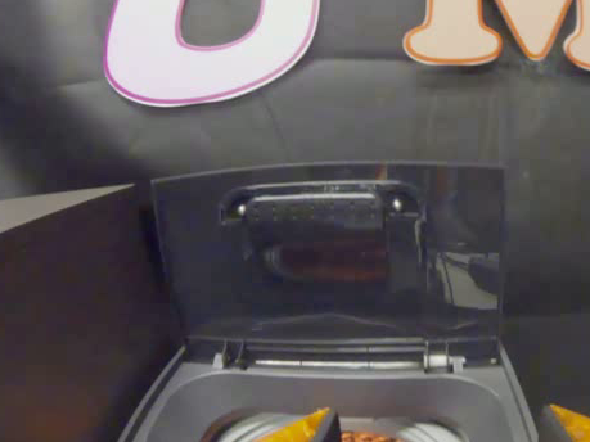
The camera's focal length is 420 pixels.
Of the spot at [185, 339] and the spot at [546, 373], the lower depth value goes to the spot at [185, 339].
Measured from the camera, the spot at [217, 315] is 0.431 m away.
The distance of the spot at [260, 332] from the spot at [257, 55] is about 0.320 m.
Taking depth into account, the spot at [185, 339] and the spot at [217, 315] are 0.061 m apart.
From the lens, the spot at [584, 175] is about 0.430 m away.
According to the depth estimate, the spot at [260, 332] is 0.424 m from the camera.
